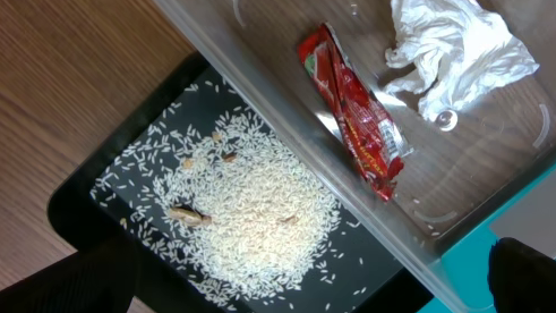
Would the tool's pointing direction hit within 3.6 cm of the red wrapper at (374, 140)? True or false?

false

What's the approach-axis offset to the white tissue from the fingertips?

I'd say 17.3 cm.

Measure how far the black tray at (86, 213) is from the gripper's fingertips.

Something like 28.3 cm.

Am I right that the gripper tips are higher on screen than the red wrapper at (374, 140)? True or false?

False.

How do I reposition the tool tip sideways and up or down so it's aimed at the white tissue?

Move 9.8 cm right and 0.9 cm up to align with the white tissue.

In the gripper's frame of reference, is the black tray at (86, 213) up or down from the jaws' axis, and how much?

The TCP, moving up or down in the gripper frame to center on the black tray at (86, 213), needs to go 12.8 cm down.

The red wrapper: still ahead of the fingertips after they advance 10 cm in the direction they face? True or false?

true

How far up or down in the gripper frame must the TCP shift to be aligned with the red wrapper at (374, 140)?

The TCP, moving up or down in gripper coordinates to center on the red wrapper at (374, 140), needs to go 6.8 cm down.

